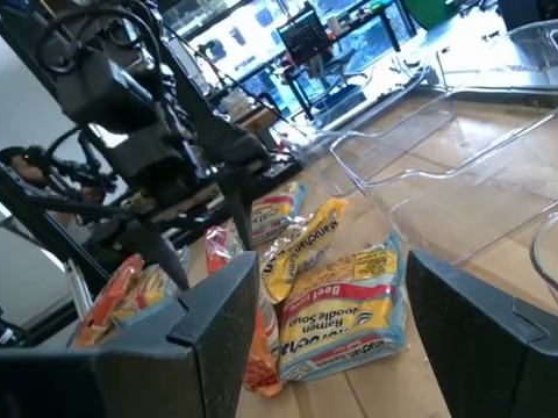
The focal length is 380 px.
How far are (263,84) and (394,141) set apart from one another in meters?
3.016

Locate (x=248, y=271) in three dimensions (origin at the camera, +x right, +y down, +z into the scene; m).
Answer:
(-0.007, 0.015, 0.091)

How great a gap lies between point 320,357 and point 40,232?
1.983 ft

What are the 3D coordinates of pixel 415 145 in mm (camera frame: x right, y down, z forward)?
(181, -84, 488)

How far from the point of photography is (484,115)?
1.488ft

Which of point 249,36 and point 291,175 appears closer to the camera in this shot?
point 291,175

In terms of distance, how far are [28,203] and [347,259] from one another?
22.44 inches

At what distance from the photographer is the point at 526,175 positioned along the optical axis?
326 millimetres

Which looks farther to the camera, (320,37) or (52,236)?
(320,37)

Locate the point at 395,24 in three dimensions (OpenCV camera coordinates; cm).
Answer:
(105.3, -165.8, 331.4)

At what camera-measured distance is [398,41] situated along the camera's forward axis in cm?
335.4

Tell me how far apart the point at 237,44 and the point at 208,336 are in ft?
11.793

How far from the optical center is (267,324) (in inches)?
12.65

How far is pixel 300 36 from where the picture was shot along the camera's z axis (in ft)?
10.597

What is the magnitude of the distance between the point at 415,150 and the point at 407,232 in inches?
6.45

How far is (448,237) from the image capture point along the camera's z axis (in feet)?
1.053

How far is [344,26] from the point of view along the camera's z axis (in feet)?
10.630

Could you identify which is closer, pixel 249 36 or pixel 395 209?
pixel 395 209

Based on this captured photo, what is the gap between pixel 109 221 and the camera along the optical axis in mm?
354

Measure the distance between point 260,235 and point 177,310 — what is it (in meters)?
0.438

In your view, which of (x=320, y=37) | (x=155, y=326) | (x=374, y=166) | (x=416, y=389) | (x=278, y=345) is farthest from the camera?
(x=320, y=37)

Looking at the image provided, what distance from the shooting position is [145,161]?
0.327 m

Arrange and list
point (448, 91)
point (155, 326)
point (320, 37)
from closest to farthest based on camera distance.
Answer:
point (155, 326)
point (448, 91)
point (320, 37)
